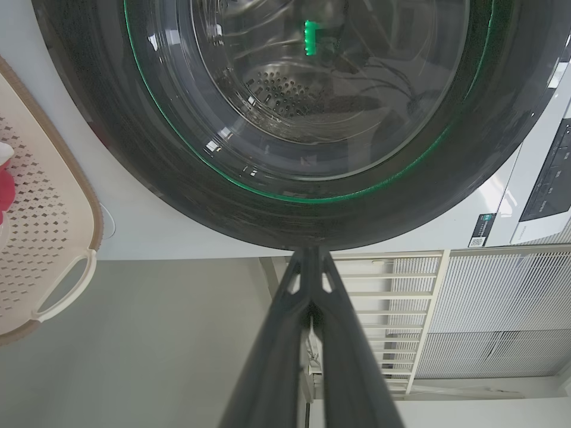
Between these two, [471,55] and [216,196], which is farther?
[216,196]

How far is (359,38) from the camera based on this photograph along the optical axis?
0.363m

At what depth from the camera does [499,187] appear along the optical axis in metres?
0.424

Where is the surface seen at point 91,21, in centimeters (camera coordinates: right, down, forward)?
(-20.1, -20.1, 31.2)

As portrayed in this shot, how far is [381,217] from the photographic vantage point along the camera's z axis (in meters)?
0.411

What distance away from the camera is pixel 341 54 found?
14.83 inches

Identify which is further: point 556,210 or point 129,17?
point 556,210

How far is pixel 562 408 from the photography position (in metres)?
1.952

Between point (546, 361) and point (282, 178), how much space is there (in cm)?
305.2

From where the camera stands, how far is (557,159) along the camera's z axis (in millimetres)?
399

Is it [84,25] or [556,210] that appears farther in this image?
[556,210]

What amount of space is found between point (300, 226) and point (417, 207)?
17.4 cm

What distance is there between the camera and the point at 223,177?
16.84 inches

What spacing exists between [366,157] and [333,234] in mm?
123

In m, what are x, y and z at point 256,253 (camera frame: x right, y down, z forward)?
(-0.050, 0.071, 0.519)

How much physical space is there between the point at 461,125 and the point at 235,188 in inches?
12.43

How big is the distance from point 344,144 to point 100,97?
30.7 centimetres

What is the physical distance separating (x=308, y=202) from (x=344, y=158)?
0.084 m

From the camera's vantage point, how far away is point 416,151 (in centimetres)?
37.4

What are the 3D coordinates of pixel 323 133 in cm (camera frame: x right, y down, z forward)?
(5.7, -11.8, 42.3)

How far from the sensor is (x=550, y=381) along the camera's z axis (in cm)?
214.9
